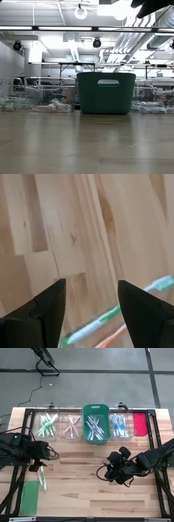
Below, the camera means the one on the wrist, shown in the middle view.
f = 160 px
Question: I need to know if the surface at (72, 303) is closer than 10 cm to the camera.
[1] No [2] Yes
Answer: 1

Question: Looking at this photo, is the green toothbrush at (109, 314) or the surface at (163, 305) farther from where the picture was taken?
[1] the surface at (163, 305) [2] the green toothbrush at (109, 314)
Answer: 2

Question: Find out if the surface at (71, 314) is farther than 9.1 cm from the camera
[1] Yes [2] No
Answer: 1

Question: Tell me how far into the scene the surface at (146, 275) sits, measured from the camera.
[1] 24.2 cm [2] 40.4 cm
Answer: 1

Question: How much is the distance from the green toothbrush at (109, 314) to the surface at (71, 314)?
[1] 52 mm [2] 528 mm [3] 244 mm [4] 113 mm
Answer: 1

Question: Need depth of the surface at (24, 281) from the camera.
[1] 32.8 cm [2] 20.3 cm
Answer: 2

